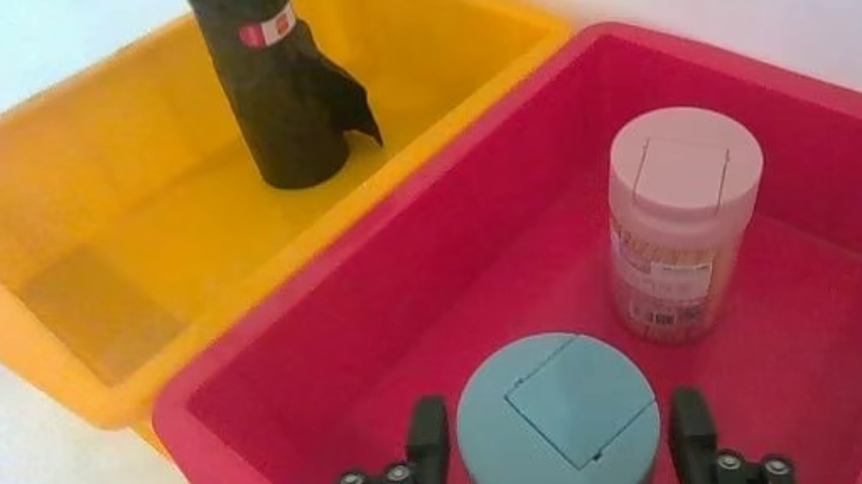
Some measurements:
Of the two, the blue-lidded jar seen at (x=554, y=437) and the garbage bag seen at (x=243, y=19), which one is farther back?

the garbage bag

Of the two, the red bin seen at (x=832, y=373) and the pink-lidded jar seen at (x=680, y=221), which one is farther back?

the red bin

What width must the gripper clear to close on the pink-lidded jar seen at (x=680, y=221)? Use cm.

4.5 cm

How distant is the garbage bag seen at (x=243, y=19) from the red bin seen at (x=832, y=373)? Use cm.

26.8 cm

